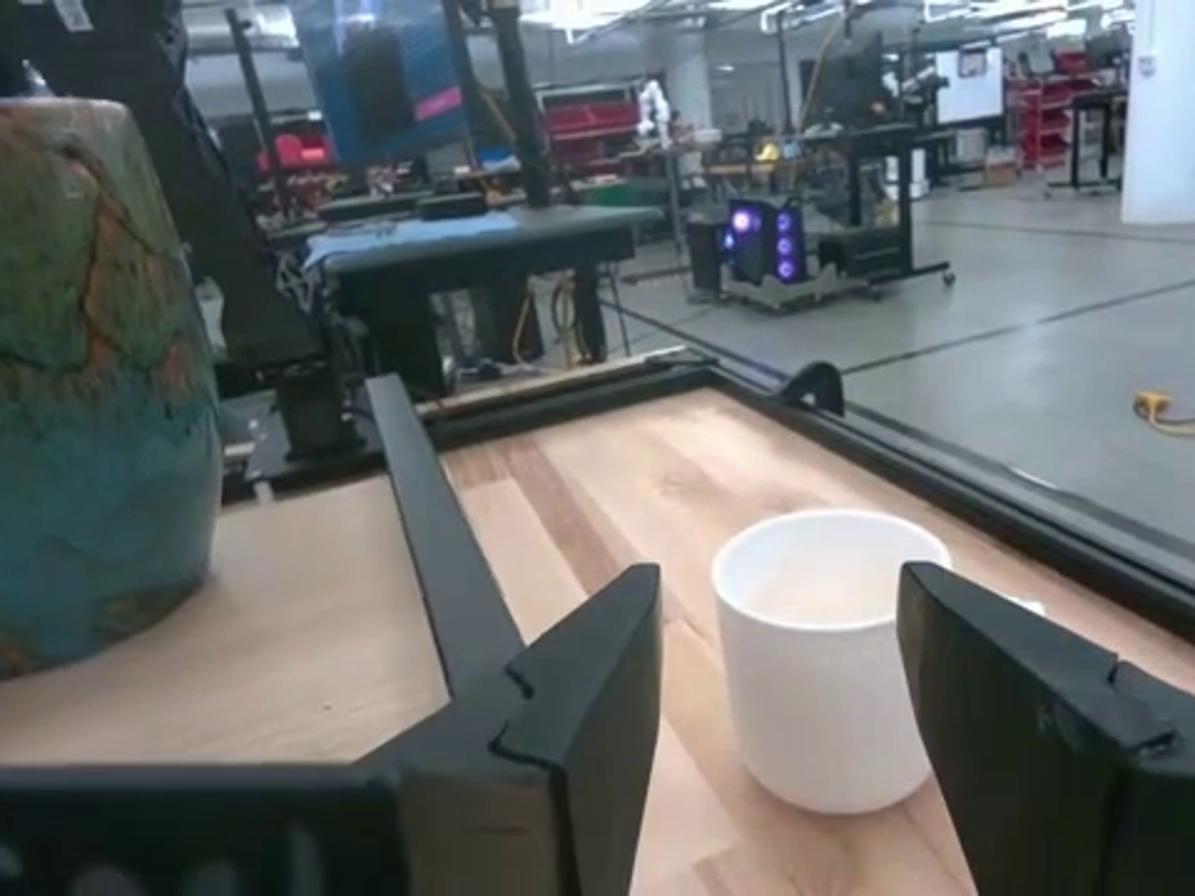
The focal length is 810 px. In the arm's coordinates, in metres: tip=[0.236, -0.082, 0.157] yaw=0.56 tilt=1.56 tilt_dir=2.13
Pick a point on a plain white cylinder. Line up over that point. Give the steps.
Plain white cylinder: pixel (807, 568)
Spot straight below the gripper: below the image
Error right in the image: about 0.025 m
Error up in the image: about 0.198 m
Image right, in the arm's axes = (cos(yaw), sin(yaw)) = (cos(0.56), sin(0.56)) = (0.847, 0.531)
Image up, in the arm's axes = (-sin(yaw), cos(yaw)) = (-0.531, 0.847)
Move = error right * image right + error up * image up = 0.025 * (0.847, 0.531) + 0.198 * (-0.531, 0.847) = (-0.084, 0.181) m
Target = tip + move = (0.236, -0.082) + (-0.084, 0.181) = (0.152, 0.099) m
Length of the move = sqrt((-0.084)^2 + 0.181^2) = 0.200 m
Lined up before the move (within 0.02 m)? 0.200 >= 0.02, so no
